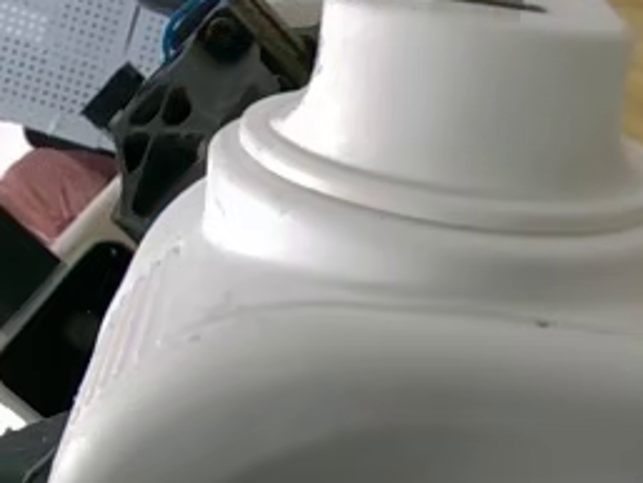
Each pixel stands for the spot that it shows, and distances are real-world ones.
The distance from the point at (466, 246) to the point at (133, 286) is 3 centimetres.
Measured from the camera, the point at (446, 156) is 7 centimetres away.
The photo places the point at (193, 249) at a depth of 8 centimetres.
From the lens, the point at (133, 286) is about 8 centimetres away.
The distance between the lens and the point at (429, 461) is 6 centimetres.
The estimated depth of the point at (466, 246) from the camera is 6 centimetres.
